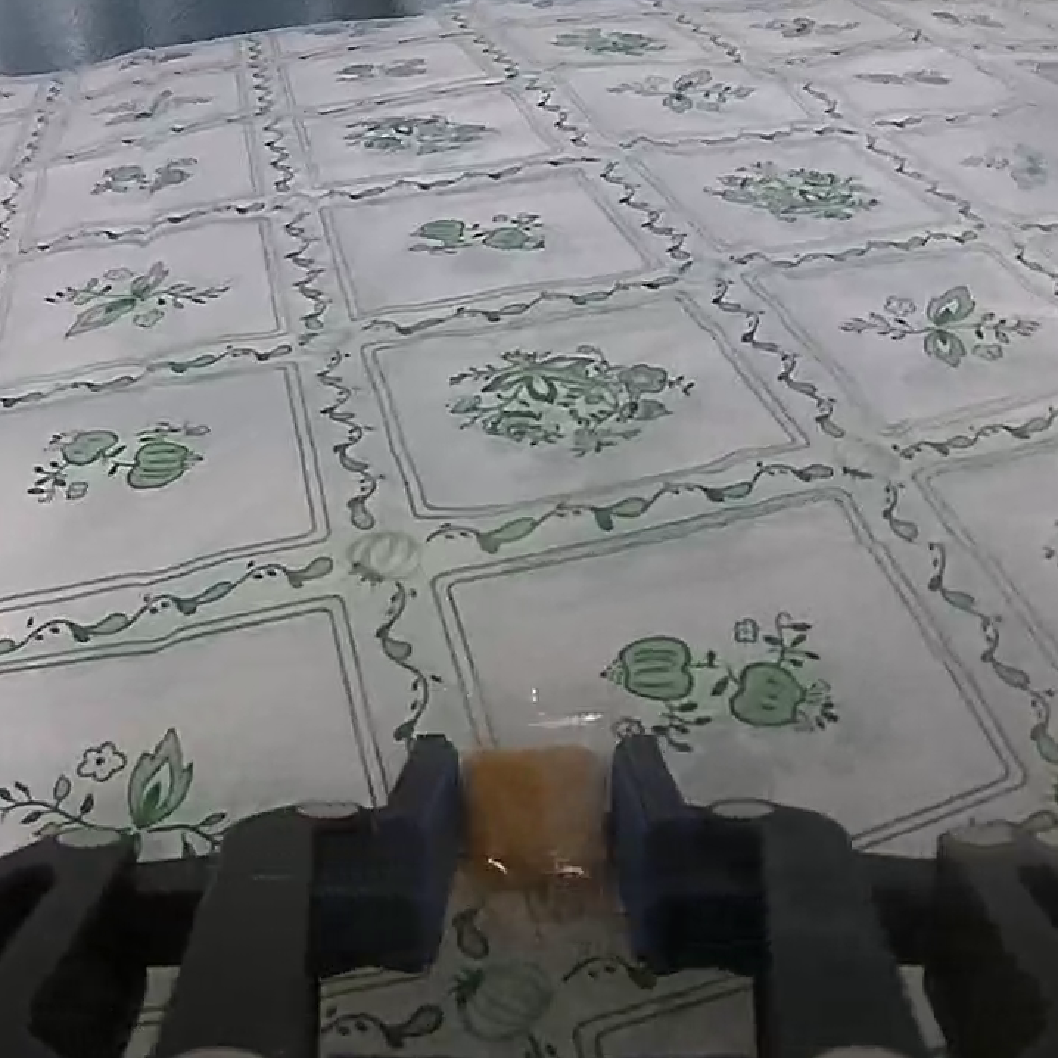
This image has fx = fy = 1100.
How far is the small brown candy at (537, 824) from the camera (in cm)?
16.2
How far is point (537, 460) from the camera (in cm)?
23.5
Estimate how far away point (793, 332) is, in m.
0.271
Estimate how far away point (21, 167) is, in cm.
38.4
